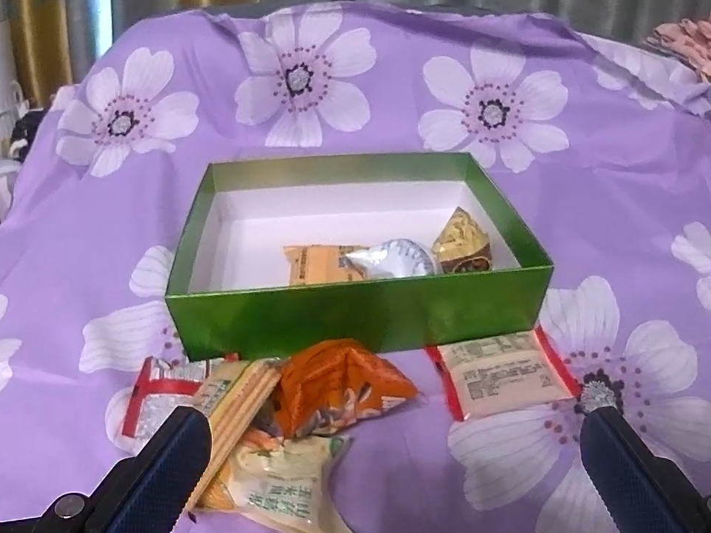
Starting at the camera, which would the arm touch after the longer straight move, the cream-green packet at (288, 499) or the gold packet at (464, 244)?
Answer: the gold packet
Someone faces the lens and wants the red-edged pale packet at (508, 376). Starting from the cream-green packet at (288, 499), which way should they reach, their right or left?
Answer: left
